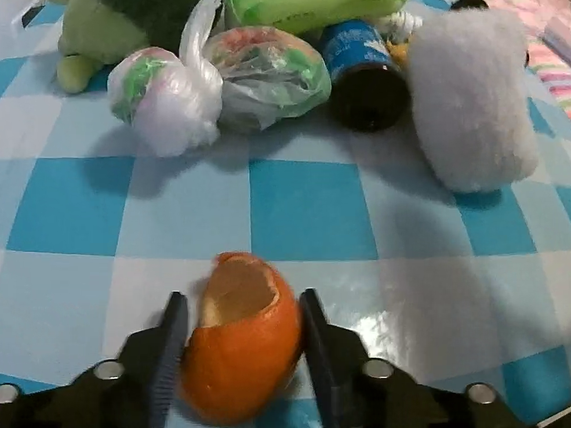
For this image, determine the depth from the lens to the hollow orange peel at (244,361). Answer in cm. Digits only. 9.6
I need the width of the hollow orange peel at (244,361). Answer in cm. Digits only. 3.3
